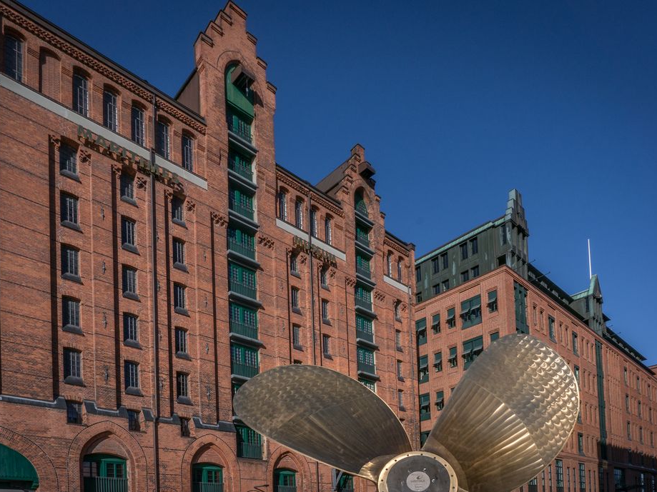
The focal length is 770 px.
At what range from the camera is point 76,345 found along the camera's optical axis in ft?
108

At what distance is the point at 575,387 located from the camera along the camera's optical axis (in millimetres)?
18484

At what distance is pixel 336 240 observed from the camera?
52.3 m

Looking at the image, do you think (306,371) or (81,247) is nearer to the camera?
(306,371)

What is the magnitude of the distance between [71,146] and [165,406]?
12.7 meters

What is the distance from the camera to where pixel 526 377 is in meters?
18.9

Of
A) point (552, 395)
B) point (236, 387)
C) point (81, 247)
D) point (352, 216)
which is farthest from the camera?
point (352, 216)

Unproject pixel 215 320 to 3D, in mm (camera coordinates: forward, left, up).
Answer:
(40159, 5874, -3868)

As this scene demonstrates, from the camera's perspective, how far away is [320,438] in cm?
1933

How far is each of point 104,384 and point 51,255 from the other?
599 cm

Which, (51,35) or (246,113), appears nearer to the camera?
(51,35)

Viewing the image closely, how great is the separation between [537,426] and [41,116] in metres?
25.2

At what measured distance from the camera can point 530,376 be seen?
18917 millimetres

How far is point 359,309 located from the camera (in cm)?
5257

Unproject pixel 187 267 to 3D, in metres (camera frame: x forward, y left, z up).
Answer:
(39.30, 7.16, -1.09)

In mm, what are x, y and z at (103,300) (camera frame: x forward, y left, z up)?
(34265, 9978, -2439)

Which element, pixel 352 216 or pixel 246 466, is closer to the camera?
pixel 246 466

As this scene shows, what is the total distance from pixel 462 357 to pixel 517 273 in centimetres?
894

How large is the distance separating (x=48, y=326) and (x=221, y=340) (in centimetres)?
1047

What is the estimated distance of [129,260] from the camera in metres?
36.2

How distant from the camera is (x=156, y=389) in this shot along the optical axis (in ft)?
117

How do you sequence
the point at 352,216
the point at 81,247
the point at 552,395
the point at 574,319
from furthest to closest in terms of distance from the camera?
the point at 574,319 → the point at 352,216 → the point at 81,247 → the point at 552,395

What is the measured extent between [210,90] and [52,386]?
63.7 ft
